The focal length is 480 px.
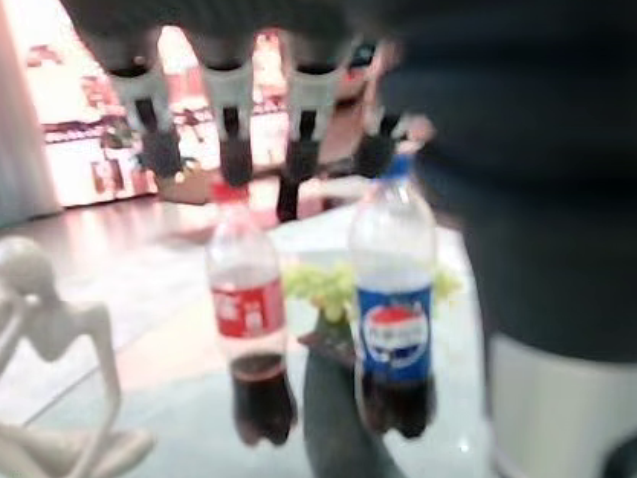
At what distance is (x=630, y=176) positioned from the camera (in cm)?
4.4

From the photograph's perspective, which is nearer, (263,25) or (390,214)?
(263,25)

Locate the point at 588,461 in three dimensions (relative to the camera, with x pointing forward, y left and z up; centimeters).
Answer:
(5.1, -2.8, -2.4)

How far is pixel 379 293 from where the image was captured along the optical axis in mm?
339

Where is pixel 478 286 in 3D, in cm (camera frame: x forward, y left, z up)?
(5.7, -1.8, -0.6)

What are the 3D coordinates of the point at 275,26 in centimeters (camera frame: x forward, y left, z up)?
(7.7, 0.7, 3.2)

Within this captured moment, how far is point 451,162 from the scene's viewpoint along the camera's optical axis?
5.4 centimetres

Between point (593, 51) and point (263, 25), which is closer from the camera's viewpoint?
point (593, 51)

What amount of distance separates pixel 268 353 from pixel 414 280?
0.384 ft

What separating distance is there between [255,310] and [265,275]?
1.02 inches

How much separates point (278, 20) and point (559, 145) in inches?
1.76

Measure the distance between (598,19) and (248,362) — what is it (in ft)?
1.07

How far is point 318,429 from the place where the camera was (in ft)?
1.25

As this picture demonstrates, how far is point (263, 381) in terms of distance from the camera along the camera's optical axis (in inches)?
13.69

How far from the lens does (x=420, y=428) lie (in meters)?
0.36

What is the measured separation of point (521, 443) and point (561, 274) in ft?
0.09

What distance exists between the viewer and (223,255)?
0.33 metres

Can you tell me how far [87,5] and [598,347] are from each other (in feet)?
0.25

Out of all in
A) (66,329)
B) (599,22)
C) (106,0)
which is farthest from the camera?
(66,329)

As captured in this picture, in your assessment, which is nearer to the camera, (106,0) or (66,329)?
(106,0)

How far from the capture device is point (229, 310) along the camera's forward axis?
330 millimetres

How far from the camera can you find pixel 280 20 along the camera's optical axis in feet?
0.24

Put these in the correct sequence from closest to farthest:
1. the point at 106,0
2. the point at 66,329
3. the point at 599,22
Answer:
the point at 599,22 < the point at 106,0 < the point at 66,329
